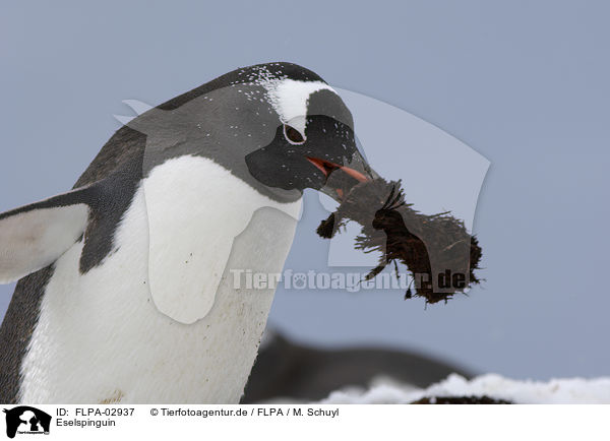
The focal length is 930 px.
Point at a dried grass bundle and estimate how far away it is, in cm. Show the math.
Position in the image: (409, 239)
Opposite edges: (344, 200), (478, 281)
Size in pixels = √((478 - 344)² + (281 - 200)²) = 157 px
Actual size ≈ 13.0 cm
Distance from the camera = focal length × actual size / size in pixels = 930 × 13.0 / 157 = 77.0 cm
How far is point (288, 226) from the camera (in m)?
0.836
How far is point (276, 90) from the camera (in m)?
0.800
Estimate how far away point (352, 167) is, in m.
0.795
